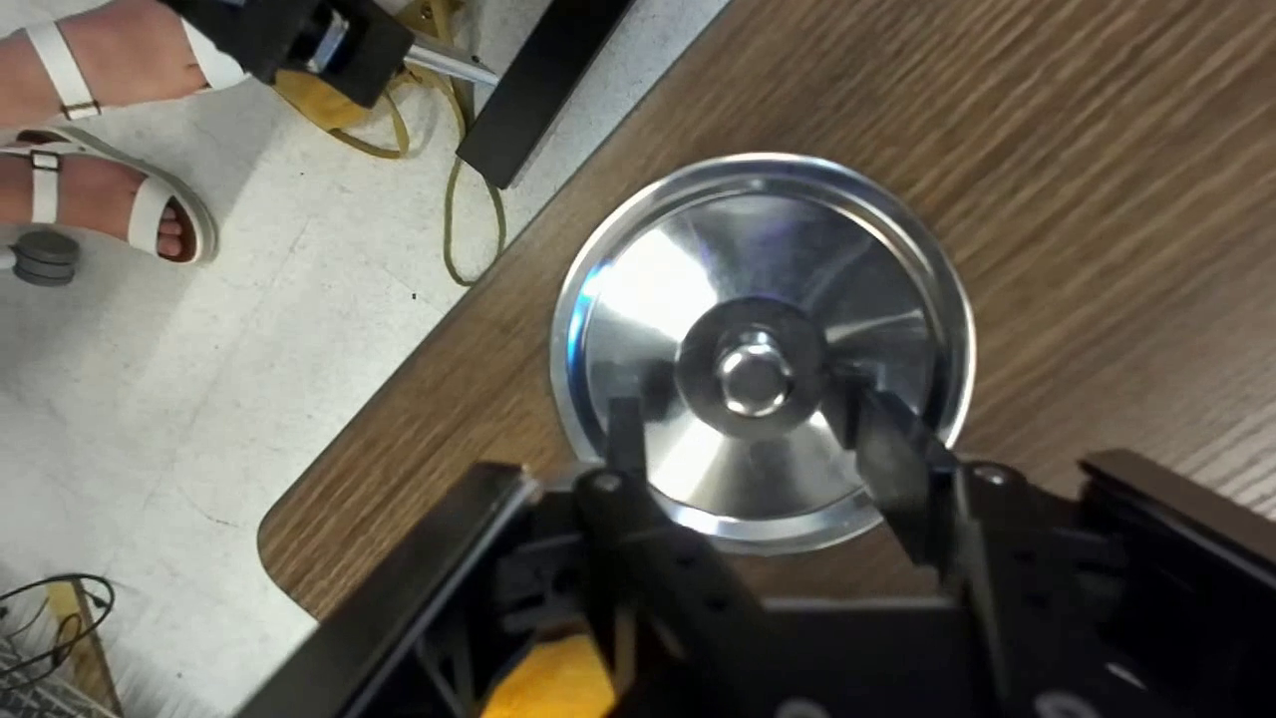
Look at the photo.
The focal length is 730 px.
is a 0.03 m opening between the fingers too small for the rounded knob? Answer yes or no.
No.
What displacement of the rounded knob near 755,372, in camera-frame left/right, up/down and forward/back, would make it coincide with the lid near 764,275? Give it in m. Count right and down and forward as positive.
0.002, -0.023, -0.001
